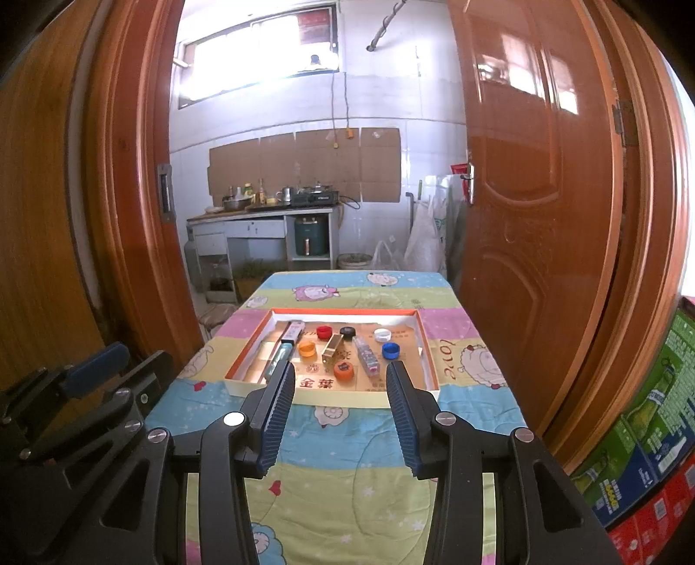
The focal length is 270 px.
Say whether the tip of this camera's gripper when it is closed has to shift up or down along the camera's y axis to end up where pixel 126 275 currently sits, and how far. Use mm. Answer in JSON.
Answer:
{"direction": "up", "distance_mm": 69}

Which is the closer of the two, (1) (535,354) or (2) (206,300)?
(1) (535,354)

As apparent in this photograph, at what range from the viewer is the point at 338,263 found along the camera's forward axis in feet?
6.94

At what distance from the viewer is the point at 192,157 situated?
2149 mm

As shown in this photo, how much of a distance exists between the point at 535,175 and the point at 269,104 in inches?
90.48

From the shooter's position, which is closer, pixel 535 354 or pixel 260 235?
pixel 535 354

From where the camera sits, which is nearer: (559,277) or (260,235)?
(559,277)

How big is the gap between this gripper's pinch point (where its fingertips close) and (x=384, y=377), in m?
0.28

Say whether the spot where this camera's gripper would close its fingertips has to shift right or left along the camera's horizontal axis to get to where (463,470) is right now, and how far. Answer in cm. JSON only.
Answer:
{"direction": "right", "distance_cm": 3.1}

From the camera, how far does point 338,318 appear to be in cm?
54.0

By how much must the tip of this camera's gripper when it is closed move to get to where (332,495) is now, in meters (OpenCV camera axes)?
(-0.011, 0.168, 0.093)

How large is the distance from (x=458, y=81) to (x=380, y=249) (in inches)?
72.10

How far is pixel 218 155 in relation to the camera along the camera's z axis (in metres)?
2.13

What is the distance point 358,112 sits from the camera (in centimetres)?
188.1

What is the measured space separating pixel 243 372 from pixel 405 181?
213.0 centimetres

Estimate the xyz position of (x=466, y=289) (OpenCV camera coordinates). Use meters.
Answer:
(0.583, -0.038, 1.172)

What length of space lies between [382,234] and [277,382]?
225.8cm

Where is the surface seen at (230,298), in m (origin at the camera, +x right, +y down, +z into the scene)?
(-0.960, 0.005, 2.155)

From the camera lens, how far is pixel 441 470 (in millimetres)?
65

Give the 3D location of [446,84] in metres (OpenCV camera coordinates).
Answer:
(0.914, -1.865, 1.666)

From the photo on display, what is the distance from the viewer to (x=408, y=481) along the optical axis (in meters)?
0.23

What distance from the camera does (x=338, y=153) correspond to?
2046 millimetres

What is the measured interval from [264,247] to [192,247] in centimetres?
75.2

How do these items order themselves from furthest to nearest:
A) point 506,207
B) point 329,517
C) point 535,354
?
point 506,207 → point 535,354 → point 329,517

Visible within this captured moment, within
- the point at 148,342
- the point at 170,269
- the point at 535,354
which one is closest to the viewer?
the point at 148,342

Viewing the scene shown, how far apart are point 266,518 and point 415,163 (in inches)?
93.33

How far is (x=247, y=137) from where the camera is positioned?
6.702 feet
